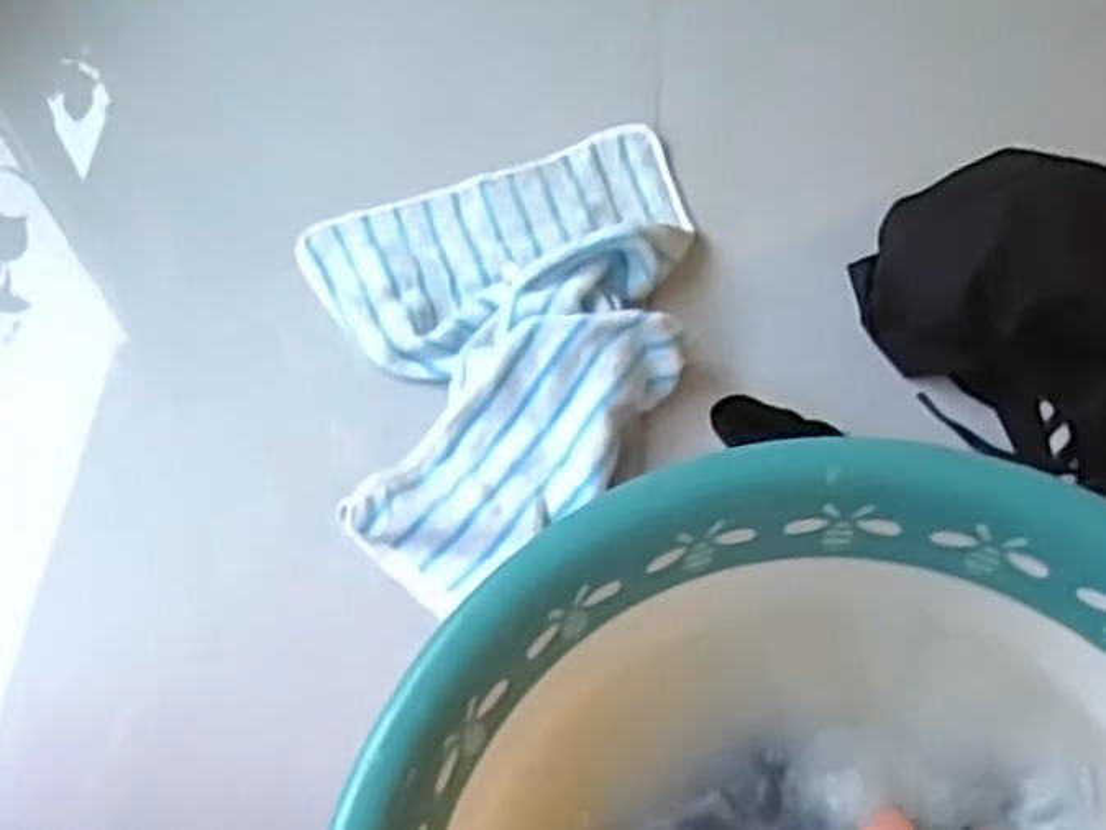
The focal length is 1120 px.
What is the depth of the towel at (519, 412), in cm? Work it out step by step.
Endpoints: (328, 314), (684, 198)
True size ≈ 28.6 cm
Size in pixels = sqrt((684 - 328)^2 + (314 - 198)^2) = 374 px
Distance from the camera = focal length * true size / size in pixels = 1120 * 28.6 / 374 = 85.6 cm
